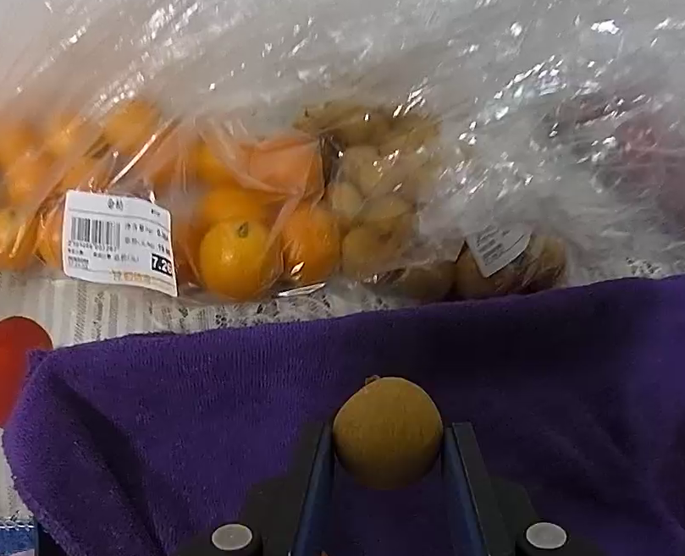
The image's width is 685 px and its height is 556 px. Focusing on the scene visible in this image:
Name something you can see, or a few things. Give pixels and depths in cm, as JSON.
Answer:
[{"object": "brownish-tan round fruit", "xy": [387, 430], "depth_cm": 10.8}, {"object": "white price label", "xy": [120, 244], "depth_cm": 19.3}]

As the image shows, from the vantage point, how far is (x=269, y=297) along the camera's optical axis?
0.212m

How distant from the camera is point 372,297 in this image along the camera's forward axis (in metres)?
0.217

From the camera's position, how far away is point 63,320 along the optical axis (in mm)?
201

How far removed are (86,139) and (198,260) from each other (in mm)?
70

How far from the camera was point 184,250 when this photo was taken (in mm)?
189

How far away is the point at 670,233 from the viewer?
8.95 inches

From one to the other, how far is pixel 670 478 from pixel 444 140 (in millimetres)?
173

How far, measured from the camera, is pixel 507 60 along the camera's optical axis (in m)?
0.184

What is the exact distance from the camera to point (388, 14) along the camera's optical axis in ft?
0.611

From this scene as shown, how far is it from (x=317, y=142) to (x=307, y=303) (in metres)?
0.071

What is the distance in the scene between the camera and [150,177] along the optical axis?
0.190 meters

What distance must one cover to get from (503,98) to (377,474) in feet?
0.487

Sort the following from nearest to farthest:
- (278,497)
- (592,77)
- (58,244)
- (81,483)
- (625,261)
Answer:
(278,497) → (81,483) → (592,77) → (58,244) → (625,261)

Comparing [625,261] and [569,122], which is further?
[625,261]

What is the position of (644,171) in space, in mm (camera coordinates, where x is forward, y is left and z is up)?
(188, -125, 46)

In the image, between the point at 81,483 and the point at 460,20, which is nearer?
the point at 81,483

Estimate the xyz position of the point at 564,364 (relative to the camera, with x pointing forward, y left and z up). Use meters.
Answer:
(0.198, -0.091, -0.035)
